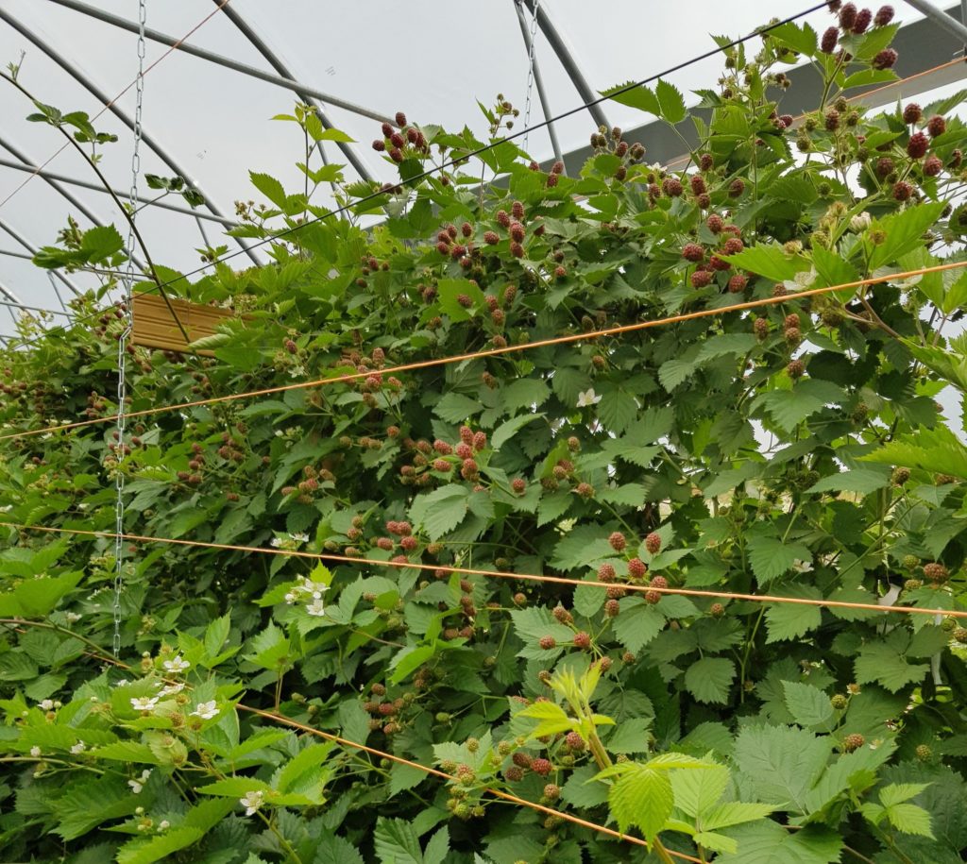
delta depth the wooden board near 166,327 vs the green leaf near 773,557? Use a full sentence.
The additional distance from the camera to the wooden board near 166,327, beyond the green leaf near 773,557, is 0.90 m.

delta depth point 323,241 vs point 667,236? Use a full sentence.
The additional distance from the camera to point 323,241, beyond point 667,236, is 0.48 m.

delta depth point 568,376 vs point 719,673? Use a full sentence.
The additional distance from the camera to point 568,376, beyond point 719,673, is 0.28 m.

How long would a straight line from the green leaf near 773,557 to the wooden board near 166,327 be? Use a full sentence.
The straight-line distance between the green leaf near 773,557 and the wooden board near 166,327 is 1.42 m.

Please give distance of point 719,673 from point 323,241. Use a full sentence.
distance from point 719,673 to point 323,241 is roughly 1.14 m

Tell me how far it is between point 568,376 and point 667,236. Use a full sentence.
As the crow flies, point 568,376 to point 667,236 is 0.26 m.

